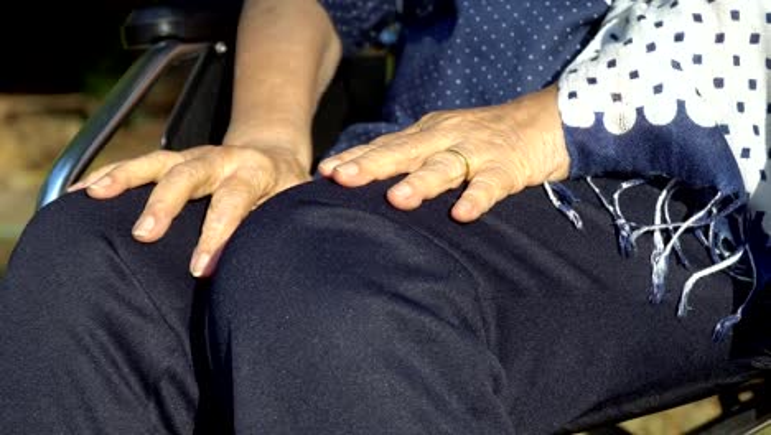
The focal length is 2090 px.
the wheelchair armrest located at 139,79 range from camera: 1.6 m
